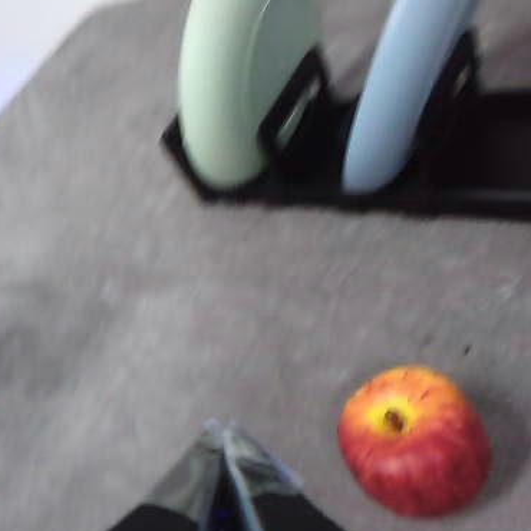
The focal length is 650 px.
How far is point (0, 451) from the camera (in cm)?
52.2
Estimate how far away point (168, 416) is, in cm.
46.4
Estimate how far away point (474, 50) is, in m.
0.46
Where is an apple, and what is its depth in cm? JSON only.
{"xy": [415, 447], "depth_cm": 30.1}
